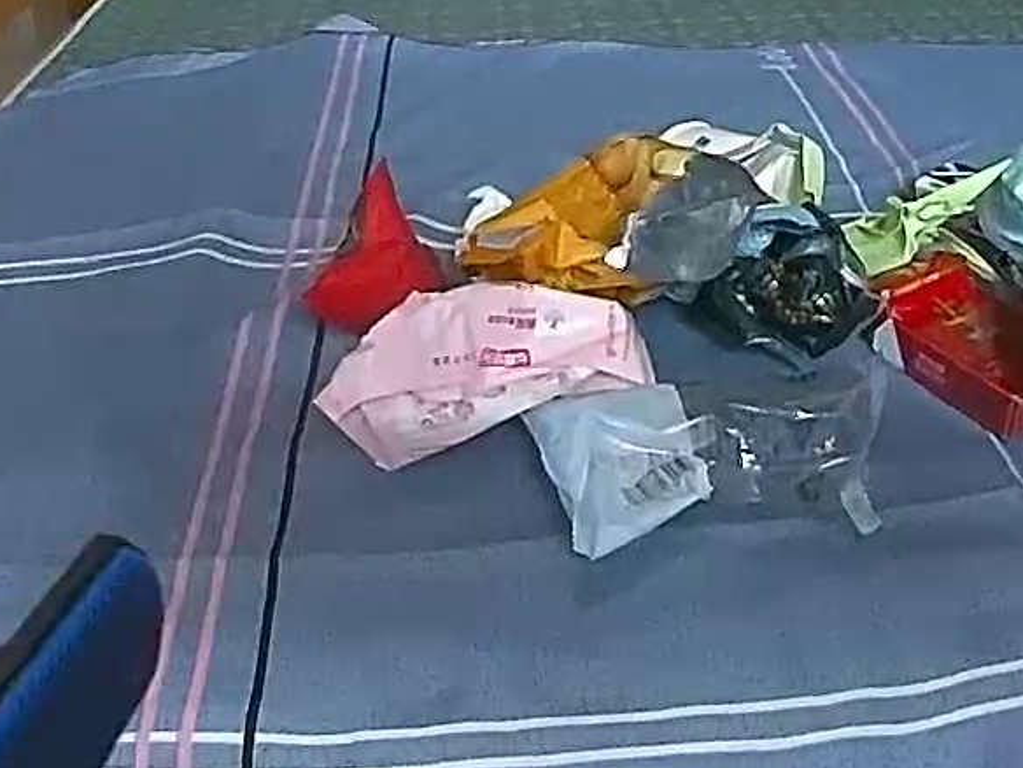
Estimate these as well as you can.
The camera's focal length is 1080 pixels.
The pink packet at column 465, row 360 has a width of 5.4 cm.
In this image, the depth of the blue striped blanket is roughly 29.8 cm.
